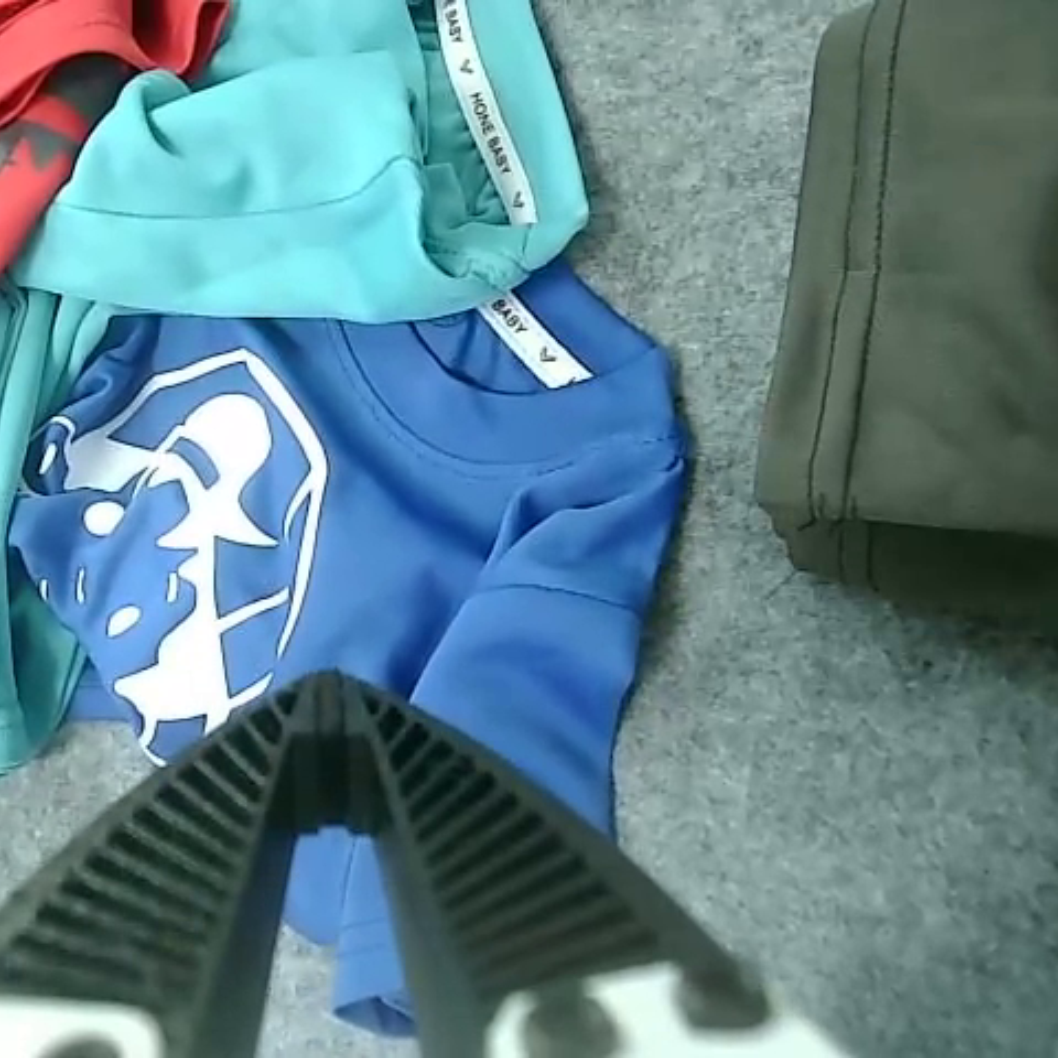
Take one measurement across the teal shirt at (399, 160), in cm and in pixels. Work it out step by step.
Actual size ≈ 13.9 cm
Edge pixels: (80, 160), (576, 160)
Size in pixels = 576 − 80 = 496 px
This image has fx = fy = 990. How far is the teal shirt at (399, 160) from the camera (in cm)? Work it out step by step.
Distance = focal length × actual size / size in pixels = 990 × 13.9 / 496 = 27.7 cm
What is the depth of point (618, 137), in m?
0.280
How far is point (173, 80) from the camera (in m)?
0.286
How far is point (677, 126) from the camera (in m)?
0.275
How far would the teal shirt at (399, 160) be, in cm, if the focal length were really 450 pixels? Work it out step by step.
Distance = focal length × actual size / size in pixels = 450 × 13.9 / 496 = 12.6 cm
